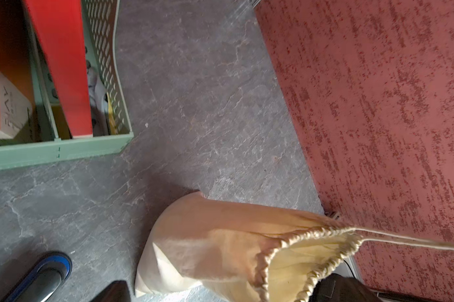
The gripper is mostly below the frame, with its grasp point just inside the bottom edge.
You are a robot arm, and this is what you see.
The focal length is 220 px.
camera to the cream cloth drawstring sack distance pls
a) 5.6 inches
b) 3.7 inches
c) 8.3 inches

a)

The cream cloth drawstring sack, relative to the gripper: left side or right side?
a) right
b) left

a)

